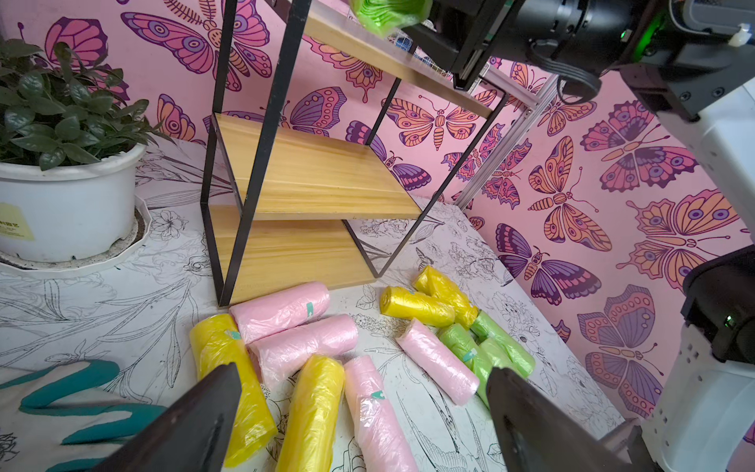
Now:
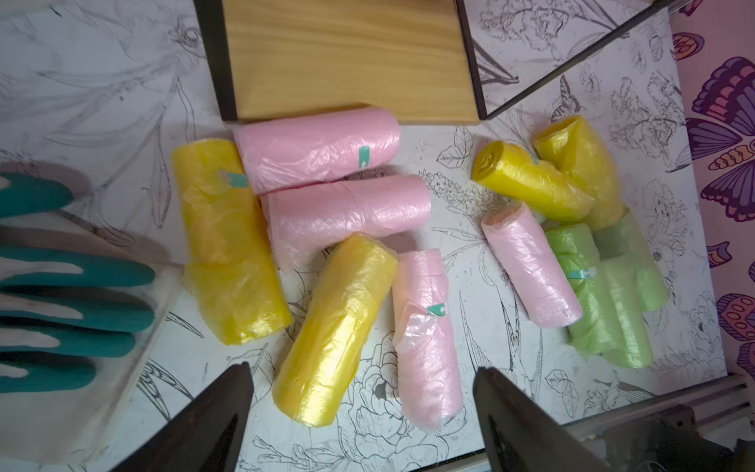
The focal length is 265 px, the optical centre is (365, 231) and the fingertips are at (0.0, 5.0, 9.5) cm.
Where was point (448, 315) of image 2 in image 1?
[387, 400]
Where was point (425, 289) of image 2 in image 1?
[366, 381]
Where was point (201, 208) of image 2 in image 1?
[214, 355]
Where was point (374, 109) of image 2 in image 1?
[311, 282]
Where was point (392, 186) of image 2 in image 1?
[330, 321]
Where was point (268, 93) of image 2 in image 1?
[246, 287]
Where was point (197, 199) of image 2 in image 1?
[212, 350]
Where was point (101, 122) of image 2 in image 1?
[136, 323]
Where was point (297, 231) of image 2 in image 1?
[276, 357]
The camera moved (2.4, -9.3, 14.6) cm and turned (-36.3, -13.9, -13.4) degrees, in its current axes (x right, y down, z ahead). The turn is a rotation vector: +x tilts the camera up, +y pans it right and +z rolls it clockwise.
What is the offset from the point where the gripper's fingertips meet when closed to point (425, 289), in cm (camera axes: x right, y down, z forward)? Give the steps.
In image 1: (366, 381)
Lens distortion: small, but non-square pixels can throw off triangulation
Depth by eye ≈ 23.1 cm
Right of the camera ≈ 5.2 cm
Down from the camera ≈ 4.7 cm
Offset = (right, down, depth) − fingertips = (5.2, 4.7, 23.1) − (0.0, 5.0, 9.5) = (5.2, -0.3, 13.6) cm
Between the fingers? no
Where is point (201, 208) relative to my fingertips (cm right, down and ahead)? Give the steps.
In image 1: (214, 355)
Lens distortion: small
With the camera's turn undone = (214, 355) rotated by (36.3, 13.9, 13.4) degrees = (293, 150)
Shift in x = 293 − 201 = 92 px
Pixels from centre = 293 − 365 = -72 px
Depth = (focal length × move right − pixels from centre × move ahead) / shift = (265 × 2.4 − (-72) × 14.6) / 92 = (636 − (-1051.2)) / 92 = 1687.2 / 92 = 18.3 cm
Right of the camera = (x − centre x) × depth / focal length = (201 − 365) × 18.3 / 265 = -11.3 cm
Down from the camera = (y − centre y) × depth / focal length = (208 − 231) × 18.3 / 265 = -1.6 cm
Offset = (right, down, depth) − fingertips = (-11.3, -1.6, 18.3) − (0.0, 5.0, 9.5) = (-11.3, -6.6, 8.8) cm
Between the fingers? no
